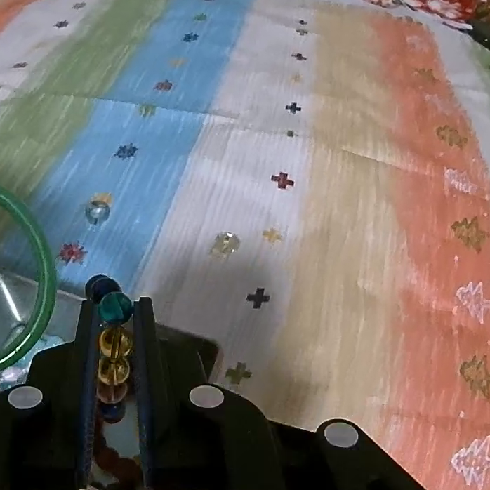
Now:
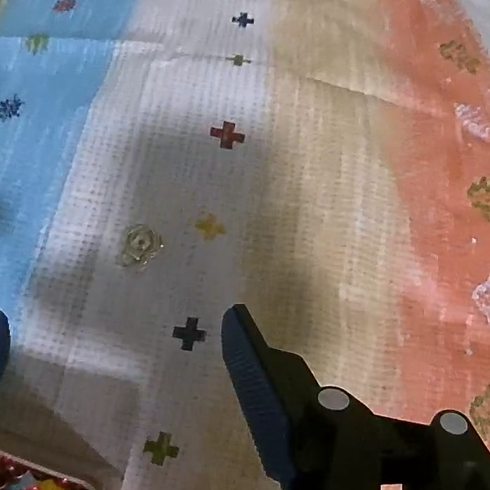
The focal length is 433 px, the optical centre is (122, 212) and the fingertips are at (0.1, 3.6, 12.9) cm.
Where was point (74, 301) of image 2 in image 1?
[177, 276]
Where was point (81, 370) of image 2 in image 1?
[182, 318]
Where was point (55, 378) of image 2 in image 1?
[163, 321]
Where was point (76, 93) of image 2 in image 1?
[178, 146]
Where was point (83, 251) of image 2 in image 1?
[184, 246]
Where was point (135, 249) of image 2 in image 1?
[221, 245]
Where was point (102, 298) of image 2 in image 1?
[197, 275]
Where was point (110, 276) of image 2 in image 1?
[203, 261]
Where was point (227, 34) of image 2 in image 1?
[282, 116]
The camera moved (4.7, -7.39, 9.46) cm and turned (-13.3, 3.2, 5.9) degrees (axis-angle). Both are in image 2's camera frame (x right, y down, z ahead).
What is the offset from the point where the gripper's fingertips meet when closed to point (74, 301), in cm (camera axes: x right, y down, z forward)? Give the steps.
Match in image 1: (177, 276)
Lens distortion: small
Without the rotation = (177, 276) rotated by (13.3, -3.2, -5.9) degrees = (153, 170)
Disparity in y = 170 - 301 = -131 px
Pixels from centre = 170 - 212 = -42 px
Depth = (focal length * move down - pixels from centre * move ahead) / disparity = (433 * (-7.39) - (-42) * 9.46) / (-131) = (-3199.87 - (-397.32)) / (-131) = -2802.55 / (-131) = 21.4 cm
Right of the camera = (x - centre x) * depth / focal length = (74 - 122) * 21.4 / 433 = -2.4 cm
Down from the camera = (y - centre y) * depth / focal length = (301 - 212) * 21.4 / 433 = 4.4 cm
Offset = (right, down, depth) - fingertips = (-2.4, 4.4, 21.4) - (0.1, 3.6, 12.9) = (-2.5, 0.8, 8.5) cm
Between the fingers? no
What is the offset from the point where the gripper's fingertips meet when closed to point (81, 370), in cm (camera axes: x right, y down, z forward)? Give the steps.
Match in image 1: (182, 318)
Lens distortion: small
Without the rotation = (182, 318) rotated by (13.3, -3.2, -5.9) degrees = (161, 210)
Disparity in y = 210 - 370 = -160 px
Pixels from centre = 210 - 212 = -2 px
Depth = (focal length * move down - pixels from centre * move ahead) / disparity = (433 * (-7.39) - (-2) * 9.46) / (-160) = (-3199.87 - (-18.92)) / (-160) = -3180.95 / (-160) = 19.9 cm
Right of the camera ≈ -2.0 cm
Down from the camera ≈ 7.6 cm
Offset = (right, down, depth) - fingertips = (-2.0, 7.6, 19.9) - (0.1, 3.6, 12.9) = (-2.1, 4.0, 7.0) cm
Between the fingers? no
